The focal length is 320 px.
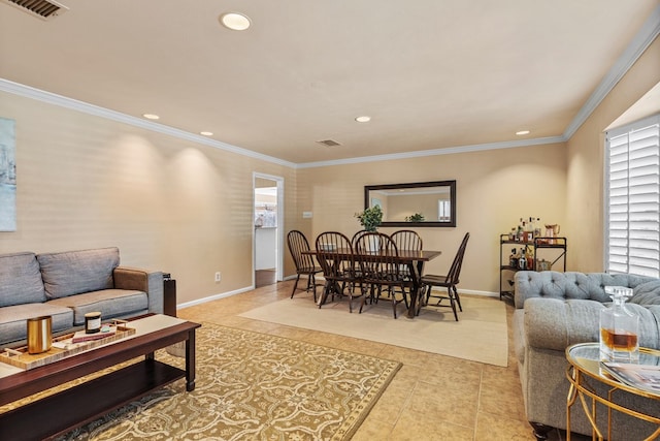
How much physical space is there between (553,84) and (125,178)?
437 cm

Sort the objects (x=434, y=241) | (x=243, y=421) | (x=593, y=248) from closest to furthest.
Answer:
(x=243, y=421) → (x=593, y=248) → (x=434, y=241)

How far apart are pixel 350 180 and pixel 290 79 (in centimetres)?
349

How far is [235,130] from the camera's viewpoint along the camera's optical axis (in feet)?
13.8

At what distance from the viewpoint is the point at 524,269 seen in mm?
4344

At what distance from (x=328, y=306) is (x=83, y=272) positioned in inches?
108

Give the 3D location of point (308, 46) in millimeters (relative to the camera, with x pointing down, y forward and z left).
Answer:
(-1167, 2188, 142)

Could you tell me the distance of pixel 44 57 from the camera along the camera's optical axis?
92.0 inches

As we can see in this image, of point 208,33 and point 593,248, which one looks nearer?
point 208,33

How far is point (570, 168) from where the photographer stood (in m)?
4.24

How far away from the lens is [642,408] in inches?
54.5

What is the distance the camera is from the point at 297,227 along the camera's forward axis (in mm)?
6562

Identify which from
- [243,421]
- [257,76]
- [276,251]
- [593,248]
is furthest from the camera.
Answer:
[276,251]

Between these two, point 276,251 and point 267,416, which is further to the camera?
point 276,251

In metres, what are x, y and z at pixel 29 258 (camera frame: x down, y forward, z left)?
(0.33, 2.78, 2.57)

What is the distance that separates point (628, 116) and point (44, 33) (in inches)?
161

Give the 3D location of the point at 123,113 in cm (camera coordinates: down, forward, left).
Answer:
(-118, 356, 227)

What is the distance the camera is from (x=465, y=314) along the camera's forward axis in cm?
397

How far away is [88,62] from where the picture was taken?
2406mm

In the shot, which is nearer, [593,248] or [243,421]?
[243,421]

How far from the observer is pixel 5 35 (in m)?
2.07

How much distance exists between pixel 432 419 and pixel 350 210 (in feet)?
14.5

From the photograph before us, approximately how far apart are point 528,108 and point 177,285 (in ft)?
15.1
